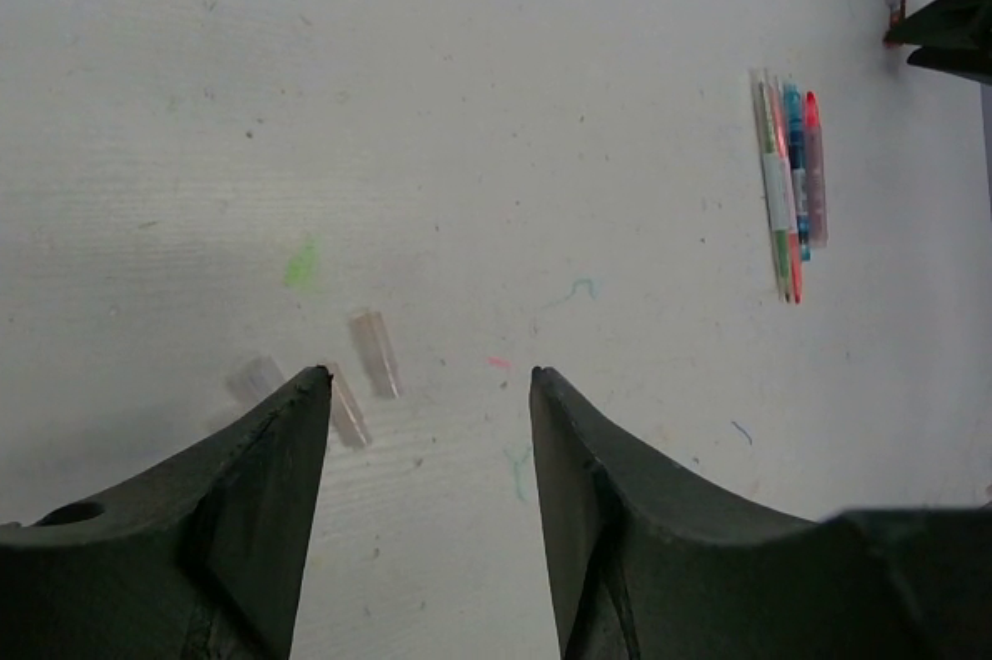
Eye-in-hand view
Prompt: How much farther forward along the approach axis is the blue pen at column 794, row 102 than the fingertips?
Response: 276 mm

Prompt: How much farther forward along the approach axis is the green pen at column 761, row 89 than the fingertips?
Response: 269 mm

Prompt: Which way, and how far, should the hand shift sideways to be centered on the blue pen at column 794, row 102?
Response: 222 mm to the right

